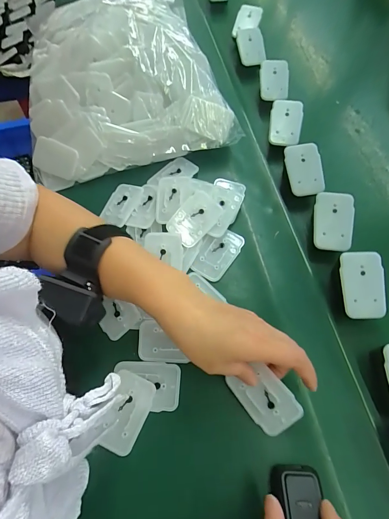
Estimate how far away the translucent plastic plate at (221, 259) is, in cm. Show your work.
Edge pixels: (232, 231), (203, 277)
True size ≈ 6.5 cm
Size in the image = √((232 - 203)² + (277 - 231)²) = 54 px
Focal length ≈ 290 px
Depth = focal length × true size / size in the image = 290 × 6.5 / 54 = 34.9 cm
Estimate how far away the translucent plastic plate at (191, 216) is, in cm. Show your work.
Edge pixels: (220, 205), (182, 245)
True size ≈ 6.7 cm
Size in the image = √((220 - 182)² + (245 - 205)²) = 55 px
Depth = focal length × true size / size in the image = 290 × 6.7 / 55 = 35.3 cm
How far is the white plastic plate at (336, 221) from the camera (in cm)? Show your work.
Edge pixels: (333, 192), (333, 251)
True size ≈ 6.8 cm
Size in the image = 251 - 192 = 59 px
Depth = focal length × true size / size in the image = 290 × 6.8 / 59 = 33.4 cm
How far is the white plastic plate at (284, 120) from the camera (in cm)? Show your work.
Edge pixels: (285, 100), (285, 146)
True size ≈ 6.5 cm
Size in the image = 146 - 100 = 46 px
Depth = focal length × true size / size in the image = 290 × 6.5 / 46 = 41.0 cm
